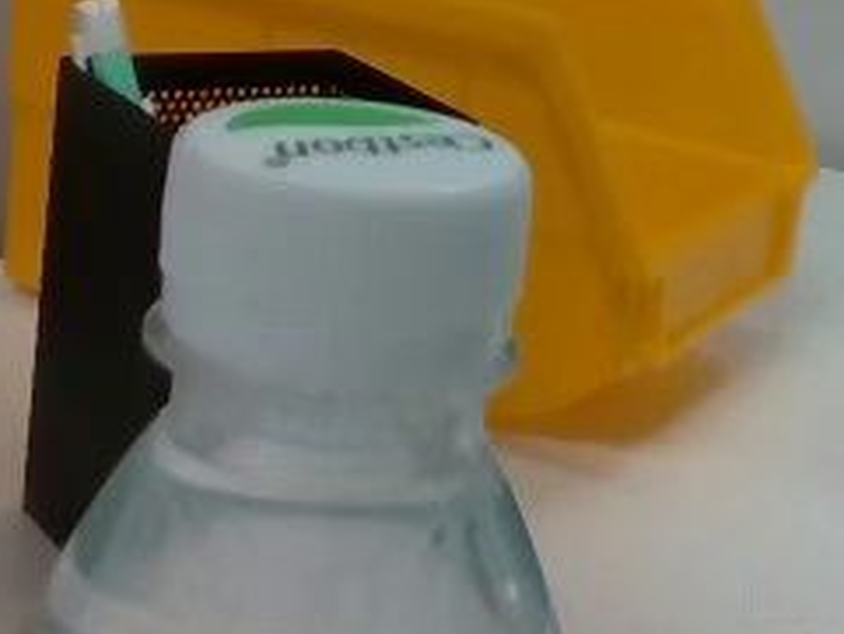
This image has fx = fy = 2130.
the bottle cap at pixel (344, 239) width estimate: 3.1 centimetres.
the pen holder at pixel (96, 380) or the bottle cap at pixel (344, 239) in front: The bottle cap.
